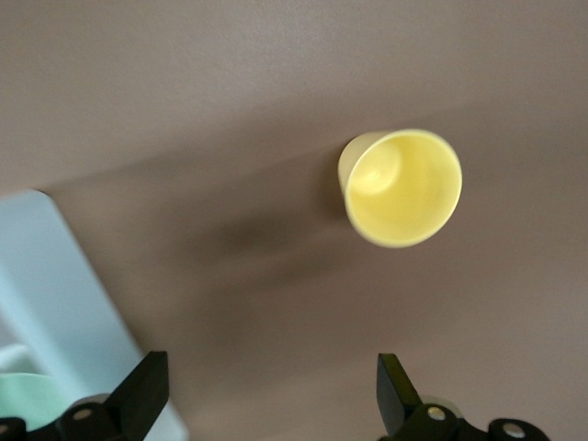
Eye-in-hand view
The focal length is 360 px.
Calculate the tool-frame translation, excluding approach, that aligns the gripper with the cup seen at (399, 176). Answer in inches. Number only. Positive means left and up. (-3.8, 3.6)
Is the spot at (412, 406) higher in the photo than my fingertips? no
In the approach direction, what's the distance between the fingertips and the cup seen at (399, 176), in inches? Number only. 5.8
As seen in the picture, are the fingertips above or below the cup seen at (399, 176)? below
